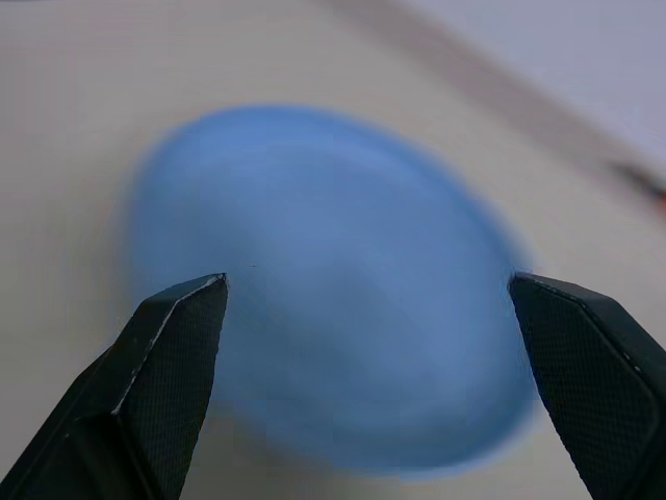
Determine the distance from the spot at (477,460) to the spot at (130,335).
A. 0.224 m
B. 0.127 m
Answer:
B.
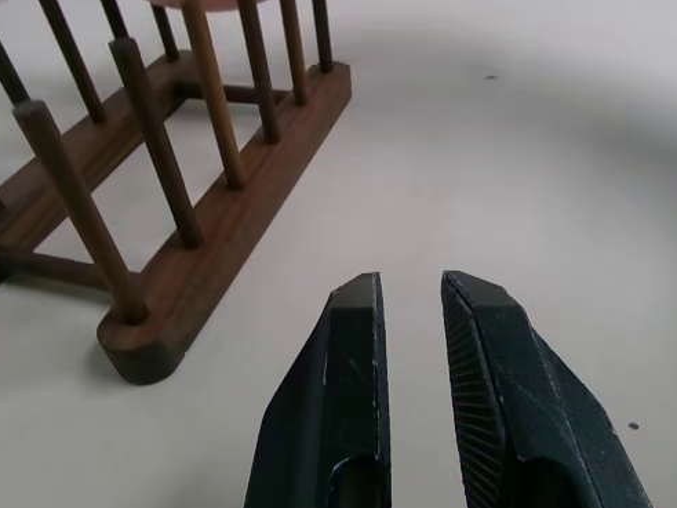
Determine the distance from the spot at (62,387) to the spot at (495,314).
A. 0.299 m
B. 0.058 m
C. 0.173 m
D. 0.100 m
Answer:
C.
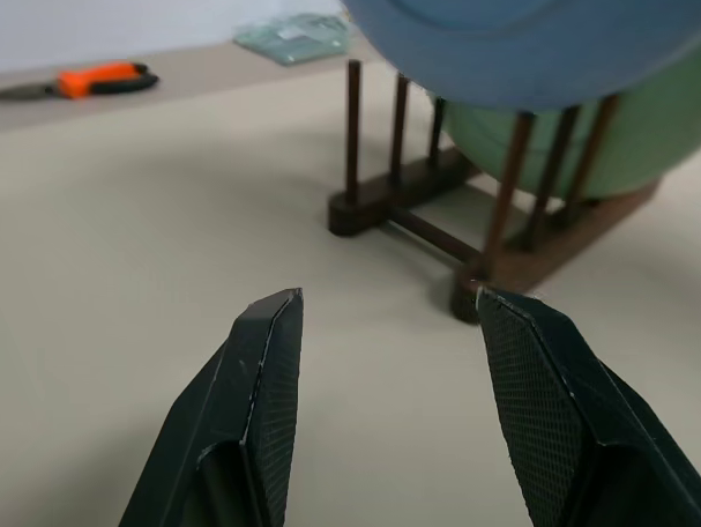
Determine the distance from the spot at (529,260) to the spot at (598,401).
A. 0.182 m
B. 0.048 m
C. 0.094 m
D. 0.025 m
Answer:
A.
